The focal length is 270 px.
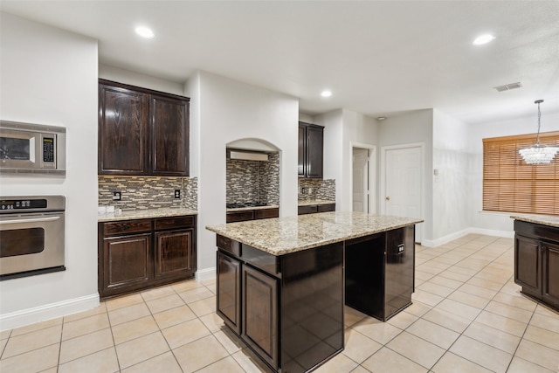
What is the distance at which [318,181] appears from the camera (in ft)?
19.5

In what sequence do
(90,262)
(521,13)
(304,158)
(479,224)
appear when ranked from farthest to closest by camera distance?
(479,224)
(304,158)
(90,262)
(521,13)

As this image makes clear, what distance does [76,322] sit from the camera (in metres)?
2.53

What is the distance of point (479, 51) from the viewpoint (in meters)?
3.04

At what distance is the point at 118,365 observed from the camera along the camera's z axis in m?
1.95

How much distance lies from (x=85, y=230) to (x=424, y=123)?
19.4ft

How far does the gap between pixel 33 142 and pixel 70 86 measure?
2.15 feet

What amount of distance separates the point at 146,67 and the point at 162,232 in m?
2.16

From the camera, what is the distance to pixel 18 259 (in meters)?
2.43

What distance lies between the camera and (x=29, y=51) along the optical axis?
250 centimetres

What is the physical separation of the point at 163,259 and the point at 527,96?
6244 mm

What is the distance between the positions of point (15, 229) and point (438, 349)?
3765 millimetres

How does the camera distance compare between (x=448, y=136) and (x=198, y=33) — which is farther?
(x=448, y=136)

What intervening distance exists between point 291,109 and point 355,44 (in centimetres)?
185

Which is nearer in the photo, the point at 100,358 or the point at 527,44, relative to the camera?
the point at 100,358

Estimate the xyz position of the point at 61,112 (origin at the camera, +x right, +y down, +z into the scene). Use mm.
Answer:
(-2157, -735, 2648)

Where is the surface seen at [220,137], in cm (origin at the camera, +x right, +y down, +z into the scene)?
(-82, -68, 374)

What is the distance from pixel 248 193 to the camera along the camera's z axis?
4816 mm

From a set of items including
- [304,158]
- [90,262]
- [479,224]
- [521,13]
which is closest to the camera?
[521,13]

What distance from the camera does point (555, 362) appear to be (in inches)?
77.8

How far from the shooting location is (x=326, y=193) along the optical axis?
5750 millimetres

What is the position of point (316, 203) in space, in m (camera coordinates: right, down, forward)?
(0.71, 0.34, 5.14)
